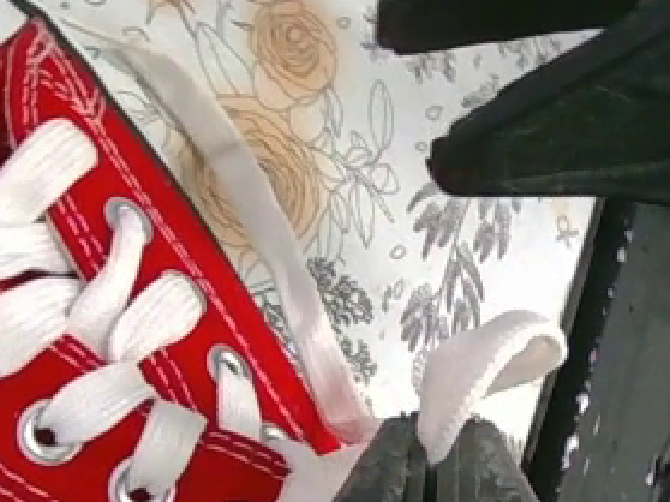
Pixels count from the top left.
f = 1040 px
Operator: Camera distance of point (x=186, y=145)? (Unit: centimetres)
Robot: 25.2
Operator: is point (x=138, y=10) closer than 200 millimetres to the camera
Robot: nope
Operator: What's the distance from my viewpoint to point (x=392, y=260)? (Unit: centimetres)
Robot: 28.1
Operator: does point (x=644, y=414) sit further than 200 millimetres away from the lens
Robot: yep
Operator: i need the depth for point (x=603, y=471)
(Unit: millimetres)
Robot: 307
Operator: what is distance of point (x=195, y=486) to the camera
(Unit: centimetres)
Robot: 16.4
